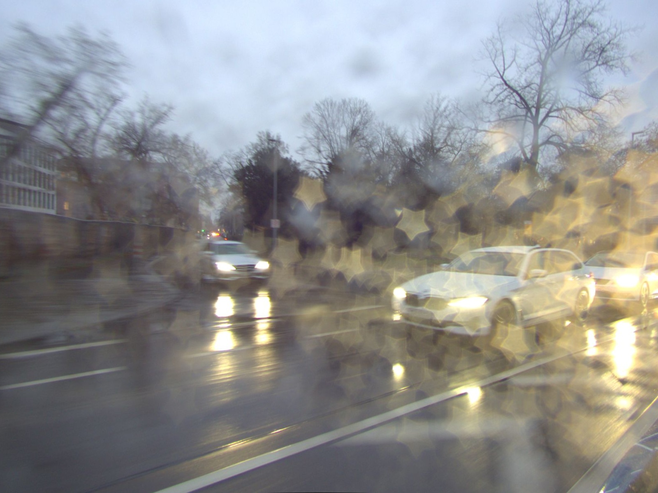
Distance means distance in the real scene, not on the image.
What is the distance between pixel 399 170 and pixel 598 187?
507 inches

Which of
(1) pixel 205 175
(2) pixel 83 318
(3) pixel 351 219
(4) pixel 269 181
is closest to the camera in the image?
(2) pixel 83 318

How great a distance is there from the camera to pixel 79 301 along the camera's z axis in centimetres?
925

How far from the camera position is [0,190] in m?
15.7

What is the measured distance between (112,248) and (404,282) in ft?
74.5

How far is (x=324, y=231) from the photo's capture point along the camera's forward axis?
30886 mm

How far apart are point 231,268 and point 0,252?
22.5 ft

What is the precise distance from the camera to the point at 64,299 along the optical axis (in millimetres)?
9490

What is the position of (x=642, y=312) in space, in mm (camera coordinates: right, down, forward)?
(7703, 1569, 10223)

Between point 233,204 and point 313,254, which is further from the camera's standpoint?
point 233,204

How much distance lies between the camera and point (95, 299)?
9.72 metres

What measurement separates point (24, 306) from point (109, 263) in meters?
16.8

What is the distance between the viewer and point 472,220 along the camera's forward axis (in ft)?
193

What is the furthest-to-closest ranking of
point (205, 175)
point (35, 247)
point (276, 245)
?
1. point (205, 175)
2. point (276, 245)
3. point (35, 247)

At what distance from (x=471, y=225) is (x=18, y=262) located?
55.4 m

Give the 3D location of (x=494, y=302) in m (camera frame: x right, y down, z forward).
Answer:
(2.47, 0.81, 6.17)

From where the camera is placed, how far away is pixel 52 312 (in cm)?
799

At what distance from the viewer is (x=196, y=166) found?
61692 millimetres

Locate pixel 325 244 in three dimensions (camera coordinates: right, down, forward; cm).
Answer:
(-30, -17, 3043)

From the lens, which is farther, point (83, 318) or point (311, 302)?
point (311, 302)

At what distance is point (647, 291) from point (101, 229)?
23.5 metres

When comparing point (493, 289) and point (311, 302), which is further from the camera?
point (311, 302)

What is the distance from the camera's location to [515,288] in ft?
21.5
